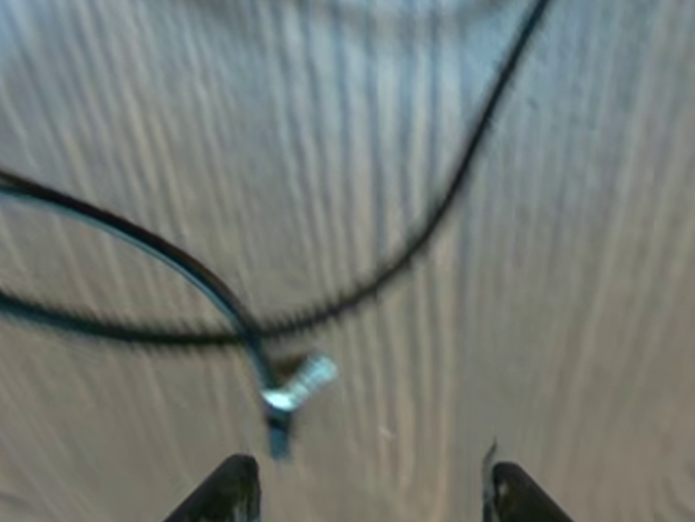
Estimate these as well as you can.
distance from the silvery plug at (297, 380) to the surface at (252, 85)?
10.6 centimetres.
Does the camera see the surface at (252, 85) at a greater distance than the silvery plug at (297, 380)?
No.
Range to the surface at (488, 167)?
17.0 centimetres.
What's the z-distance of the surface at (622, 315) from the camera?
21.1 centimetres.
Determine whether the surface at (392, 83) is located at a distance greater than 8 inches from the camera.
No.
